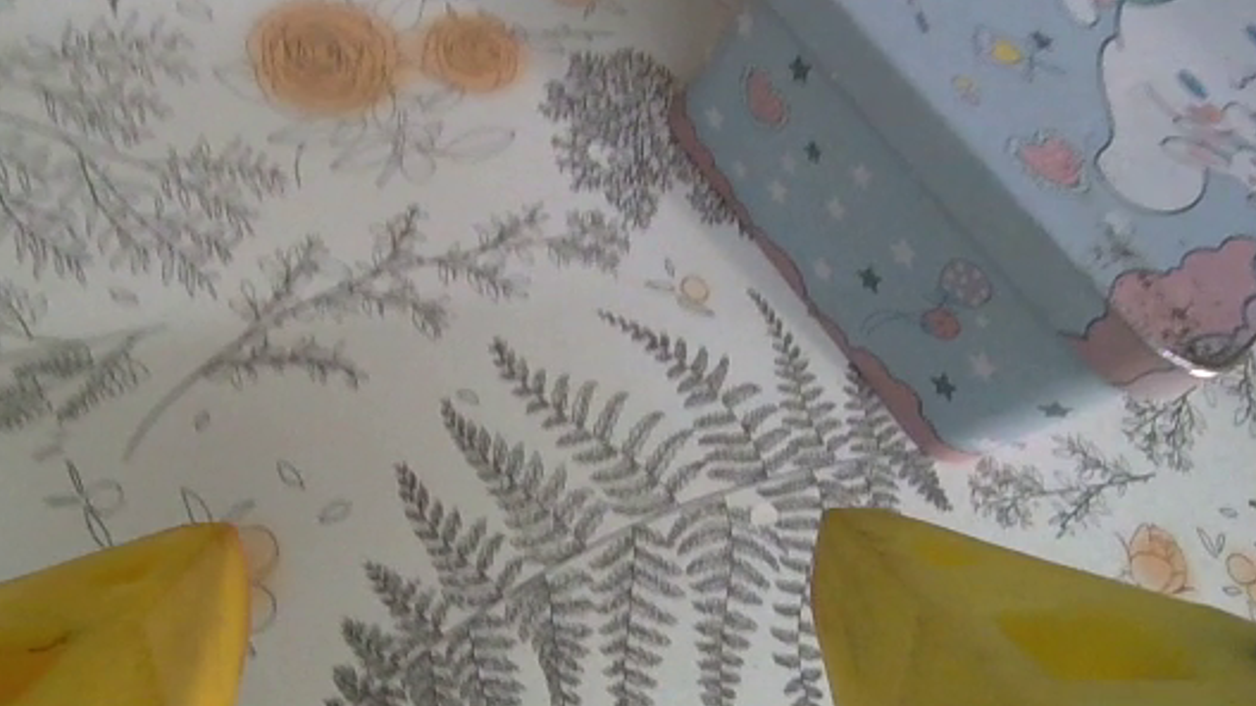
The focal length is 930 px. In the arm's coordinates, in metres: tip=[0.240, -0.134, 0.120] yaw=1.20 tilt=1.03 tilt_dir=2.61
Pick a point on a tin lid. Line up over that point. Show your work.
Tin lid: pixel (1033, 1)
Where the gripper would land: (394, 678)
Error right in the image: about 0.129 m
Error up in the image: about 0.134 m
Image right, in the arm's axes = (cos(yaw), sin(yaw)) = (cos(1.20), sin(1.20)) = (0.362, 0.932)
Image up, in the arm's axes = (-sin(yaw), cos(yaw)) = (-0.932, 0.362)
Move = error right * image right + error up * image up = 0.129 * (0.362, 0.932) + 0.134 * (-0.932, 0.362) = (-0.078, 0.169) m
Goal = tip + move = (0.240, -0.134) + (-0.078, 0.169) = (0.162, 0.035) m
Distance to move = sqrt((-0.078)^2 + 0.169^2) = 0.186 m
Lined up before moving (within 0.02 m)? 0.186 >= 0.02, so no
